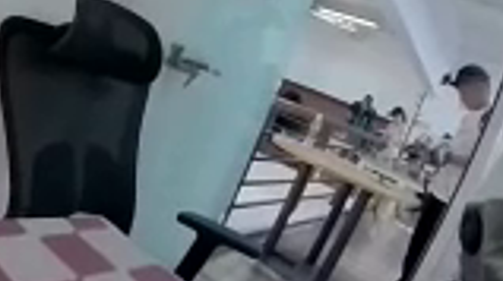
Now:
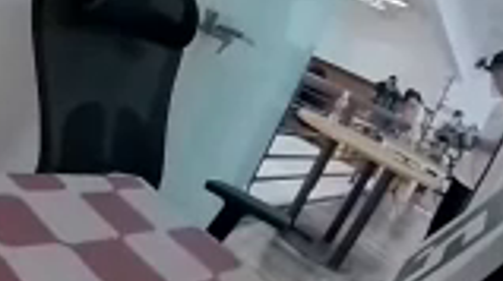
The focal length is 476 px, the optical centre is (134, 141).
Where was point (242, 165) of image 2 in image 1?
[216, 195]
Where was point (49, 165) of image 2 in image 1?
[17, 207]
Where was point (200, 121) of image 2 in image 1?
[173, 153]
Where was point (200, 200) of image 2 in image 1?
[172, 233]
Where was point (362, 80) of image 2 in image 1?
[337, 101]
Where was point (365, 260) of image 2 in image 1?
[348, 280]
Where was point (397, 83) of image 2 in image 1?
[372, 102]
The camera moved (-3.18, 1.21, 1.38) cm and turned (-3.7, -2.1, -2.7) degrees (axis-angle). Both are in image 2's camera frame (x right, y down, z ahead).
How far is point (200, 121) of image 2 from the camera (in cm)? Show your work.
Match in image 1: (173, 153)
Lens distortion: small
Without the rotation = (173, 153) rotated by (3.7, 2.1, 2.7) degrees = (191, 124)
Parallax in x = 191 - 200 = -9 px, too small to triangulate
Estimated depth ≈ 167.2 cm
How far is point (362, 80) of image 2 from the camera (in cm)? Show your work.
Match in image 1: (337, 101)
Lens distortion: too large to triangulate
Estimated depth ≈ 288.8 cm
